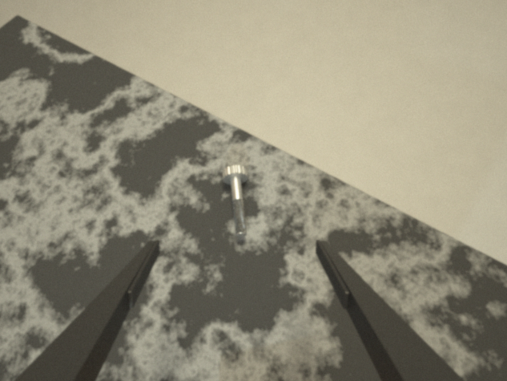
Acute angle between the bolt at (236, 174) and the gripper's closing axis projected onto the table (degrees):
85
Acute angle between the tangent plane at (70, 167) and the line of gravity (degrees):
90
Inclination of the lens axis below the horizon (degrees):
62
